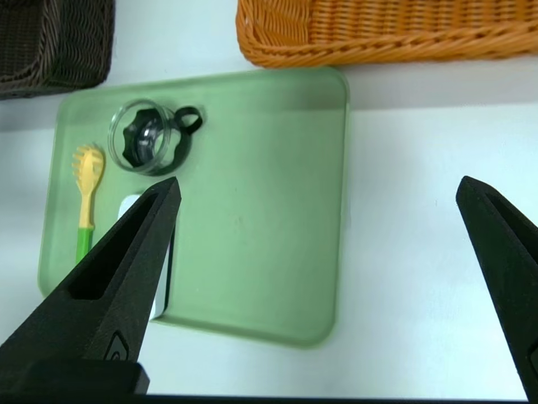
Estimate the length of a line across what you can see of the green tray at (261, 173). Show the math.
Actual size ≈ 27.1 cm
Opposite edges: (184, 325), (203, 77)
Size in the image = √((203 − 184)² + (325 − 77)²) = 249 px
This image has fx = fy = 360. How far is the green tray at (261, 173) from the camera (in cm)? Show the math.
Depth = focal length × actual size ÷ size in the image = 360 × 27.1 ÷ 249 = 39.2 cm
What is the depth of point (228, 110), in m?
0.396
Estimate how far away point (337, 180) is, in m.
0.345
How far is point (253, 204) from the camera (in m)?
0.372
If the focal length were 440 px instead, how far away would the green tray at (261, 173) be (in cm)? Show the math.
Depth = focal length × actual size ÷ size in the image = 440 × 27.1 ÷ 249 = 47.9 cm
